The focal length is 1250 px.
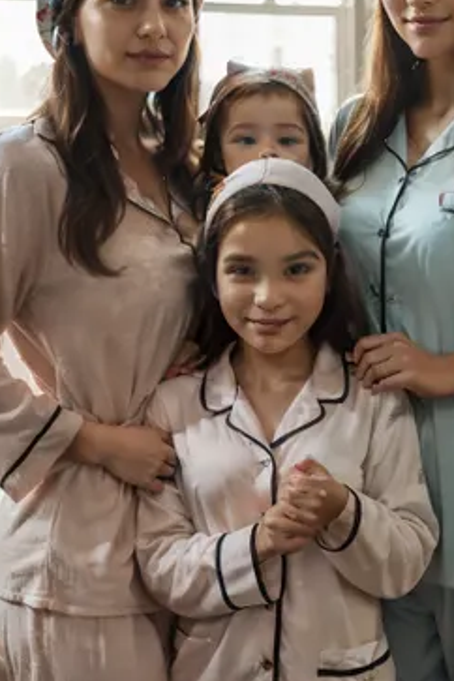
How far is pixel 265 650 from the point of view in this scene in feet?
5.16

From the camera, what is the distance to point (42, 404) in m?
1.54

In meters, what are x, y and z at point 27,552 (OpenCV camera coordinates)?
(-0.25, 0.26, 1.57)

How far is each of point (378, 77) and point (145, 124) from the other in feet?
1.21

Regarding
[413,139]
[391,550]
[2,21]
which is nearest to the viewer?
[391,550]

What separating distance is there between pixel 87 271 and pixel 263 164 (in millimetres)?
285

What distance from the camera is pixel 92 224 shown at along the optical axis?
1.55 metres

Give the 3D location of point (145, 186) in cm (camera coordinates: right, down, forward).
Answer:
(-11, -21, 170)

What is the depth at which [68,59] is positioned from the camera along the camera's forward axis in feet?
5.37

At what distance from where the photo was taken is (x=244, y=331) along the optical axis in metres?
1.60

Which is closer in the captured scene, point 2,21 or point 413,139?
point 413,139

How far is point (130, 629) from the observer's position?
1575mm

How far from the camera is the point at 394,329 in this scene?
173 centimetres

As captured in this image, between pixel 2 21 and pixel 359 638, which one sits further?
pixel 2 21

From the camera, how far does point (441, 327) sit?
168 cm

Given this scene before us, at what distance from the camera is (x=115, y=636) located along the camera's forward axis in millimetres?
1563

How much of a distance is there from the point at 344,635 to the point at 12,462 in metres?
0.46

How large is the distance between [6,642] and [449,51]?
100cm

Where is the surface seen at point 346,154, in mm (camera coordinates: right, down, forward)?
(181, -282, 1885)

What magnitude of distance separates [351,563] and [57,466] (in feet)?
1.25

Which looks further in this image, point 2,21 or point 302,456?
point 2,21

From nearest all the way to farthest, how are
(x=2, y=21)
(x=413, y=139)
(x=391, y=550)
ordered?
(x=391, y=550) → (x=413, y=139) → (x=2, y=21)

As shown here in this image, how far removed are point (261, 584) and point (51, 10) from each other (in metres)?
0.78
